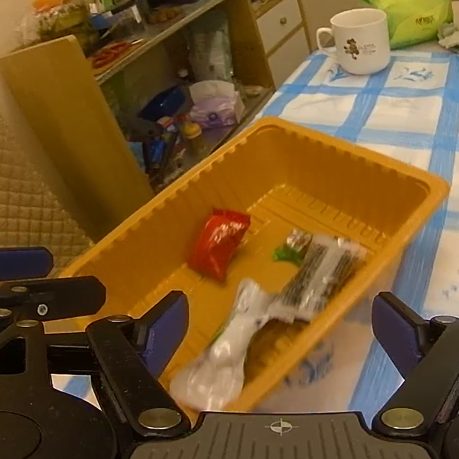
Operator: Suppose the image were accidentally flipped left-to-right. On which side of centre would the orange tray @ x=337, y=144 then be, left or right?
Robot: Left.
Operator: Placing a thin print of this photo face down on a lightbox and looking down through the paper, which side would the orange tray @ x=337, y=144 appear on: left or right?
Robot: Left.
